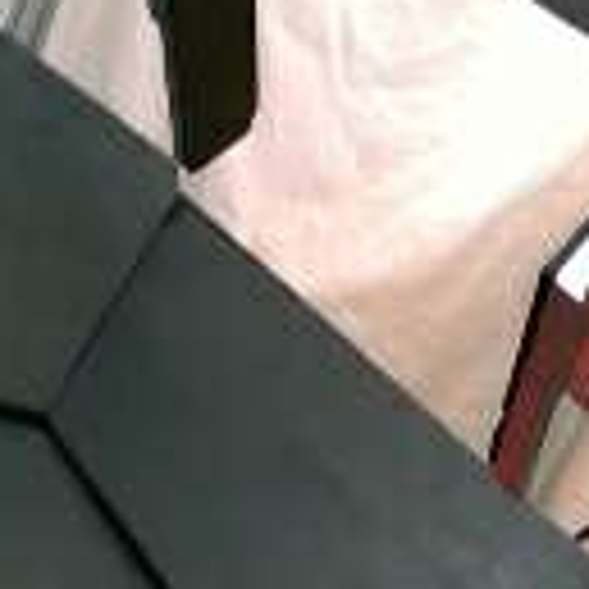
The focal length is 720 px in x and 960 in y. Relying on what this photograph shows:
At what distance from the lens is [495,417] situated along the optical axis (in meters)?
0.56

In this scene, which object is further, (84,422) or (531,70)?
(531,70)

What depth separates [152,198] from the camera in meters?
0.64

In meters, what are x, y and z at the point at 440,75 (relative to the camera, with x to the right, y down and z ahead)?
(0.128, -0.142, 0.643)

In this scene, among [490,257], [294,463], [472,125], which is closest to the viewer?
[294,463]

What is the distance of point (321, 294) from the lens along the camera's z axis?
64.5 cm

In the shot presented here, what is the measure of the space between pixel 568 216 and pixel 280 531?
285mm

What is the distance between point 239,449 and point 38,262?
17.8 cm

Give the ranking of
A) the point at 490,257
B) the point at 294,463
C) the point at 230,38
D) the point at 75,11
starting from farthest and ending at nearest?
1. the point at 75,11
2. the point at 490,257
3. the point at 294,463
4. the point at 230,38

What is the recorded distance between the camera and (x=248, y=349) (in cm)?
53.9

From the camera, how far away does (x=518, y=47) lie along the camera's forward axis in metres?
0.61

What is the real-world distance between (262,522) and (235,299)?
171mm

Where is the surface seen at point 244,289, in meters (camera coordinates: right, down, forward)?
(-0.040, -0.002, 0.580)

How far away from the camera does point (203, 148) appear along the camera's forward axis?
0.519 feet

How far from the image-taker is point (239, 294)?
577 millimetres

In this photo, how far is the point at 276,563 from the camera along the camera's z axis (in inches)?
16.60

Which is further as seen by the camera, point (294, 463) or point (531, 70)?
point (531, 70)

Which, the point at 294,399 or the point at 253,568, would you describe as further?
the point at 294,399

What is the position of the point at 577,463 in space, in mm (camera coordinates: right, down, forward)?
(219, 98, 540)

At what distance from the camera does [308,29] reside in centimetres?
74.2

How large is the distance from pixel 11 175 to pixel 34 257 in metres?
0.04

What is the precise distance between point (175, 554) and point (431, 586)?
6.10 inches

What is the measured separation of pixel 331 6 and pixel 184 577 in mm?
474
